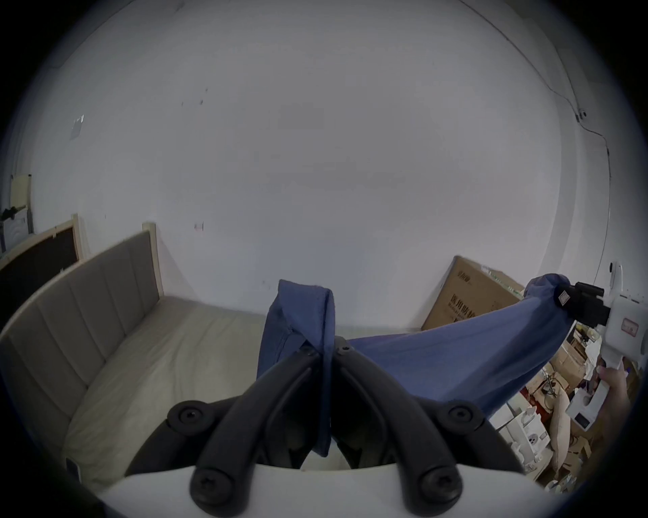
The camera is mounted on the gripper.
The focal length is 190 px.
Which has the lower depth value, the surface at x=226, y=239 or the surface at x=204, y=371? the surface at x=204, y=371
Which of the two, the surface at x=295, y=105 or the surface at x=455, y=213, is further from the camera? the surface at x=455, y=213
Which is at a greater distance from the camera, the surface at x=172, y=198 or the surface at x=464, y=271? the surface at x=464, y=271
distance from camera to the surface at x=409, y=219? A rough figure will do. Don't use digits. seventy-eight centimetres
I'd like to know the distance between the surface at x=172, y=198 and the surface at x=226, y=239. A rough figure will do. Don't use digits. thirty-three centimetres
